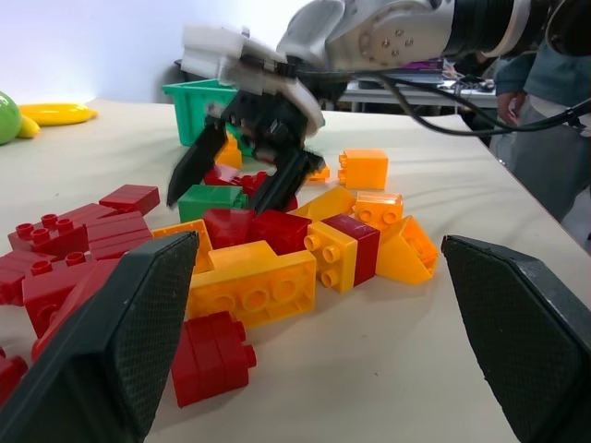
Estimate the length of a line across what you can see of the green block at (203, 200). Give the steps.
Real span ≈ 4.5 cm
Edge pixels: (178, 206), (242, 191)
Span in pixels = √((242 − 178)² + (206 − 191)²) = 66 px
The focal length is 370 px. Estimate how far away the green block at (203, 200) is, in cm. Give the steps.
Distance from the camera = focal length × real span / span in pixels = 370 × 4.5 / 66 = 25.2 cm
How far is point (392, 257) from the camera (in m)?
0.217
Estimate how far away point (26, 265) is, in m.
0.201
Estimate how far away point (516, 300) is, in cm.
7.1
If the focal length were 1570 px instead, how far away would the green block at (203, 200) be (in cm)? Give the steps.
Distance from the camera = focal length × real span / span in pixels = 1570 × 4.5 / 66 = 107.0 cm
